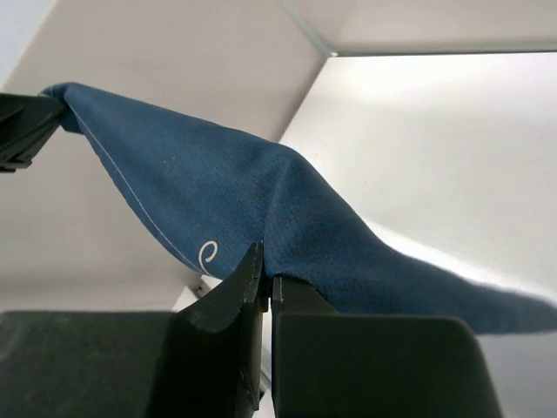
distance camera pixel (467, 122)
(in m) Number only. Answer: 0.590
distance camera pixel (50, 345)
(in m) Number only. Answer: 0.032
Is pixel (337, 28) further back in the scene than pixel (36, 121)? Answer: yes
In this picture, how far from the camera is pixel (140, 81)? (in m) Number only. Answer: 0.708
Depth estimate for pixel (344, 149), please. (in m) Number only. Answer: 0.755
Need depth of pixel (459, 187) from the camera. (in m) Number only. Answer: 0.553
